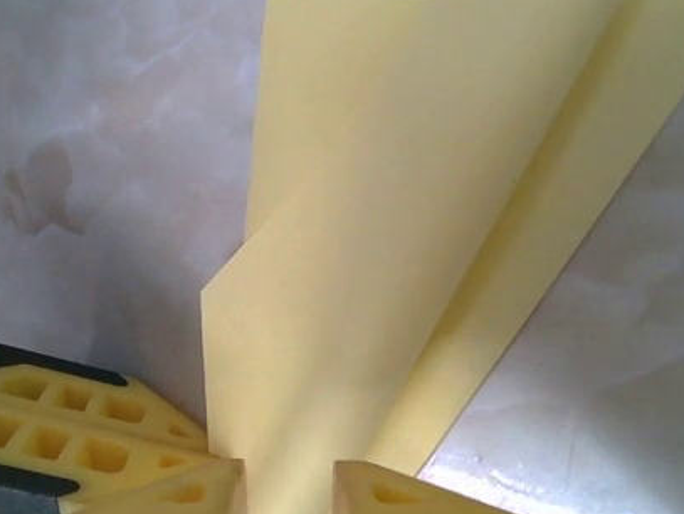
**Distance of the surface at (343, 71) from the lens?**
Its depth is about 12.1cm.

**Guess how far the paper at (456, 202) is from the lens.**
Somewhere near 10.5cm.

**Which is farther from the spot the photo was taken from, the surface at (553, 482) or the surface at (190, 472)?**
Farther: the surface at (553, 482)

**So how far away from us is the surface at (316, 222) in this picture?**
Close to 12.3cm.

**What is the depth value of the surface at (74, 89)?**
About 17.5cm.

